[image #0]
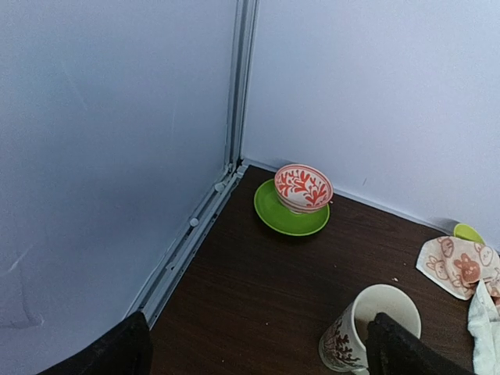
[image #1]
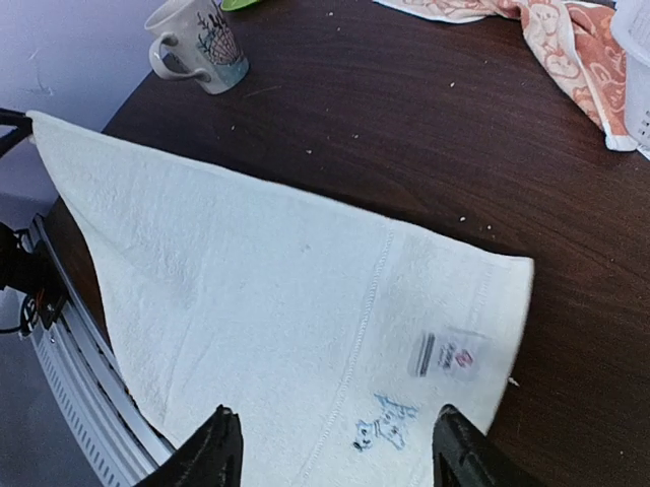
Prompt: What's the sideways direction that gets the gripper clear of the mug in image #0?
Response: left

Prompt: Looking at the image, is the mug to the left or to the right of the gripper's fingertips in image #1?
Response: left

